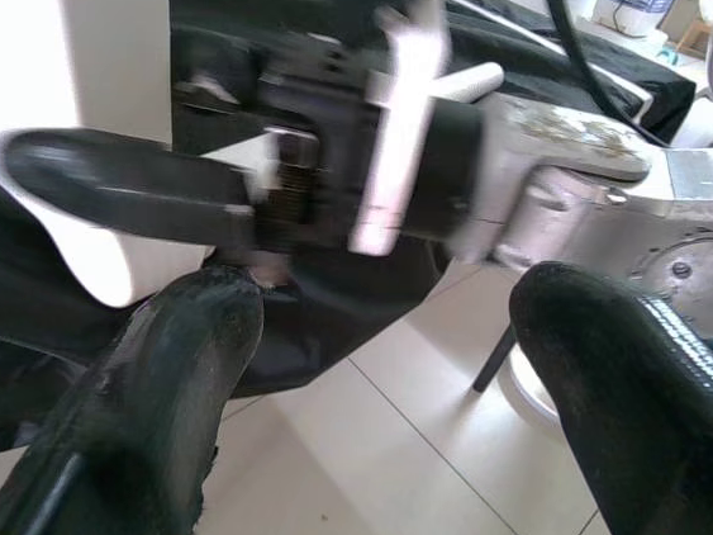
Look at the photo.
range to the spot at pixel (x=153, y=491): 6.2 centimeters
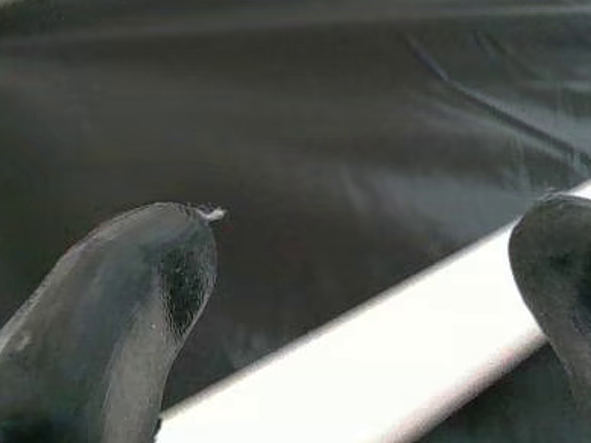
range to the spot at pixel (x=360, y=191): 29.7 centimeters
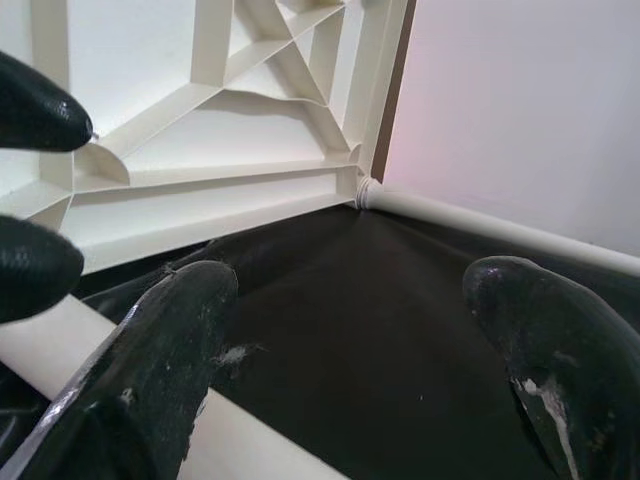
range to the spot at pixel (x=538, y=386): 7.4 centimeters
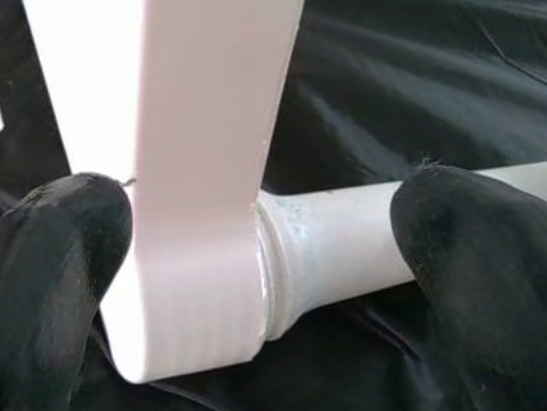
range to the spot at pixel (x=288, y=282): 16.6 centimeters
